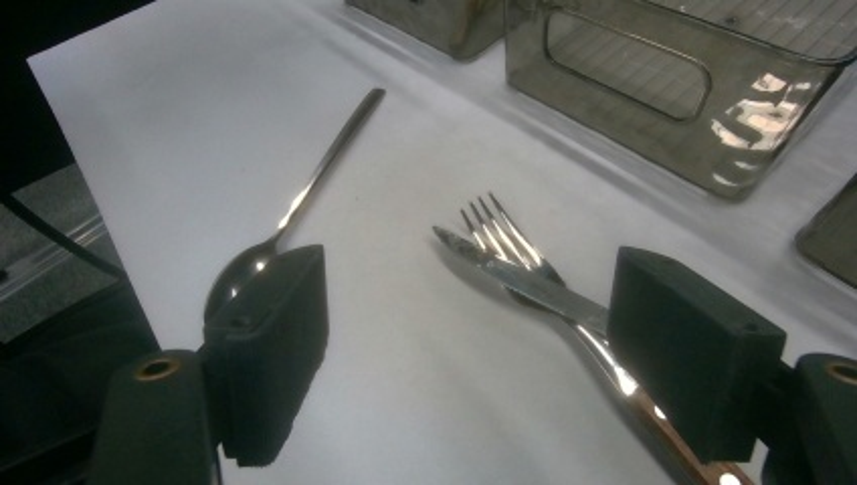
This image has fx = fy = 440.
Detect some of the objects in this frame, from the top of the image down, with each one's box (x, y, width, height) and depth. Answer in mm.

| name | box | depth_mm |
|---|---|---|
| clear gray plastic bin | [505, 0, 352, 200] | 176 |
| metal spoon | [204, 89, 182, 232] | 222 |
| clear gray plastic bin | [796, 176, 61, 113] | 172 |
| metal fork | [461, 192, 291, 293] | 217 |
| metal knife | [435, 226, 317, 259] | 179 |

